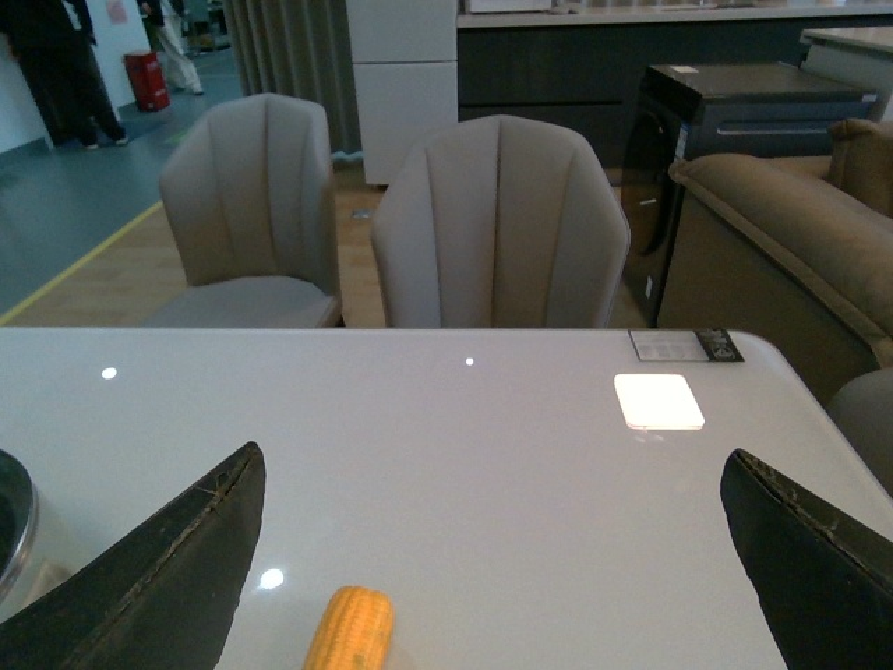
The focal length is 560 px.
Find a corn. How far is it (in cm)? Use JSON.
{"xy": [350, 633], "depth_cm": 36.3}
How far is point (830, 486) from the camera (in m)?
0.558
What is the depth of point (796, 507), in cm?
8.1
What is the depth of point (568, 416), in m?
0.657
